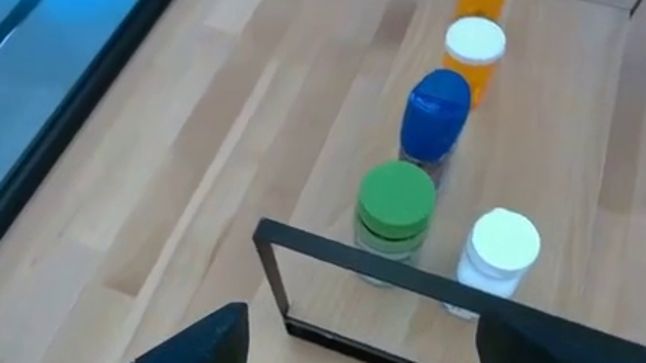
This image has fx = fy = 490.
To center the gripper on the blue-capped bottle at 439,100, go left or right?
Right, no doubt.
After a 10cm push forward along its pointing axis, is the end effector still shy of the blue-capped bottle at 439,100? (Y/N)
Y
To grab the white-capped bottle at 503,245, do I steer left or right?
I'd say right.
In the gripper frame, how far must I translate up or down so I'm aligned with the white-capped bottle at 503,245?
For the arm to point straight at the white-capped bottle at 503,245, its up/down shift in the gripper's frame is 4.0cm down.
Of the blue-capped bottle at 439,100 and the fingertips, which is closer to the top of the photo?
The blue-capped bottle at 439,100 is closer to the top edge than the fingertips.
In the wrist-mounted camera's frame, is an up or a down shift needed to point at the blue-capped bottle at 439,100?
Shift up, then it points at the blue-capped bottle at 439,100.
